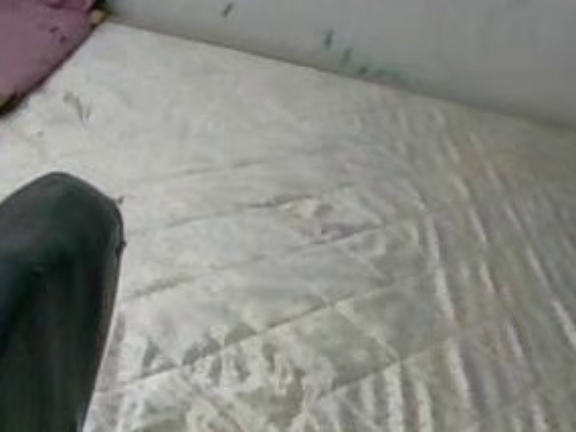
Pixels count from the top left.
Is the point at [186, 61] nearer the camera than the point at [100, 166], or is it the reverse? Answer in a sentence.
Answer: In the depth comparison of the point at [186, 61] and the point at [100, 166], the closer one is the point at [100, 166].
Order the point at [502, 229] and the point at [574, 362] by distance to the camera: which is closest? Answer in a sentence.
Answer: Of the point at [502, 229] and the point at [574, 362], the shallower in depth is the point at [574, 362].
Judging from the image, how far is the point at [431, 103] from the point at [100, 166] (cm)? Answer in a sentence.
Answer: A string stretched from the point at [431, 103] to the point at [100, 166] would measure 66 cm.
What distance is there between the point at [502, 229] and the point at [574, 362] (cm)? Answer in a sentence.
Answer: The distance of the point at [502, 229] from the point at [574, 362] is about 26 cm.
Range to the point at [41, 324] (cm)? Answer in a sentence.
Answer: The distance from the camera to the point at [41, 324] is 8 cm.
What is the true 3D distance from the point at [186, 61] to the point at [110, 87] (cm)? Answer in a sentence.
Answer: Measured point to point, the point at [186, 61] and the point at [110, 87] are 20 cm apart.
